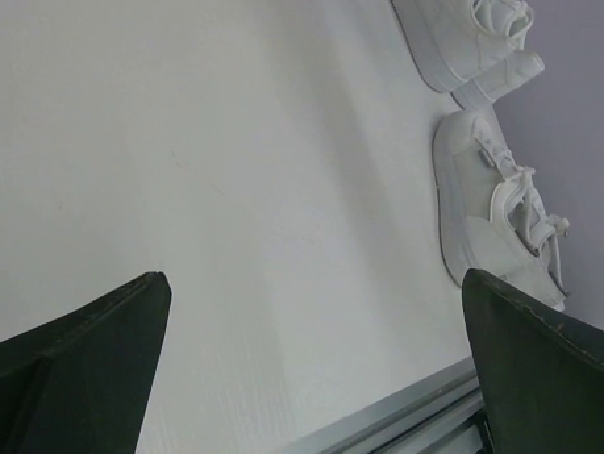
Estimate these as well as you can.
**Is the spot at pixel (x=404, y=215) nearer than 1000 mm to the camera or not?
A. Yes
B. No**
A

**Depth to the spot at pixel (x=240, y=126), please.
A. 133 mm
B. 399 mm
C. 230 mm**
B

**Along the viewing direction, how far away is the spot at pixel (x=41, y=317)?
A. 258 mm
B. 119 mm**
A

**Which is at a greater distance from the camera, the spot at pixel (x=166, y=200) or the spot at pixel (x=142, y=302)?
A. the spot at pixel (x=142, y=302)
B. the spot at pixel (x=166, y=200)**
B

